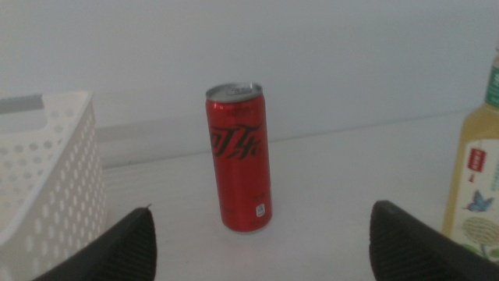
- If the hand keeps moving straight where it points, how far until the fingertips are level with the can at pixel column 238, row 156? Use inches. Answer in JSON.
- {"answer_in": 7.4}
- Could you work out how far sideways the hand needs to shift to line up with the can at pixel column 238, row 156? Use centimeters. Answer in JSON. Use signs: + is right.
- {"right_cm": -1.4}
